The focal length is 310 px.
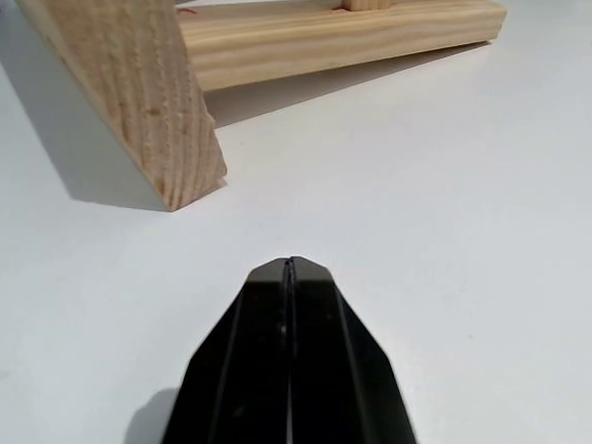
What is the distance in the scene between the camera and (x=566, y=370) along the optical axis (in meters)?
0.09

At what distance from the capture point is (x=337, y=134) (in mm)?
155

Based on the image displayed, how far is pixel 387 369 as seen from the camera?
60mm

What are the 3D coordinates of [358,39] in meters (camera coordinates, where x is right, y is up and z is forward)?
(0.031, 0.091, 0.164)

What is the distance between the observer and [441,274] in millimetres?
107

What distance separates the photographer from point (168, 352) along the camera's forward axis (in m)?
0.09

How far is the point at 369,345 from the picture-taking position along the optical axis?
0.211ft

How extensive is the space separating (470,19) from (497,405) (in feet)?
0.70

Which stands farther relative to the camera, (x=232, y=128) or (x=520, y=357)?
(x=232, y=128)

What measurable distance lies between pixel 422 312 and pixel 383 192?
53 millimetres

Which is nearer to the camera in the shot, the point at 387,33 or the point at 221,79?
the point at 221,79

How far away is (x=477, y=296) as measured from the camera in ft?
0.33

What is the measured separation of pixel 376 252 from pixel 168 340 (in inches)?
2.89

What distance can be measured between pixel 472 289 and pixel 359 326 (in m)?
0.06

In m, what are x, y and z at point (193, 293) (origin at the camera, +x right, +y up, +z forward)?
(-0.033, -0.023, 0.097)

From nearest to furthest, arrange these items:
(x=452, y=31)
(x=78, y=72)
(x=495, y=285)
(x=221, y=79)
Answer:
(x=78, y=72)
(x=495, y=285)
(x=221, y=79)
(x=452, y=31)

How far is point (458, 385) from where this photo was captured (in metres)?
0.08

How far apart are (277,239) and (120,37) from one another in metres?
0.07

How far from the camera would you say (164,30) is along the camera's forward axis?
89 millimetres

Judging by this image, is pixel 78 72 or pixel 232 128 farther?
pixel 232 128

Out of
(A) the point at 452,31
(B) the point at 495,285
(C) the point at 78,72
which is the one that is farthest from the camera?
(A) the point at 452,31

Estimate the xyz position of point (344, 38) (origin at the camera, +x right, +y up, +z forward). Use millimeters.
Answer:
(23, 89, 159)
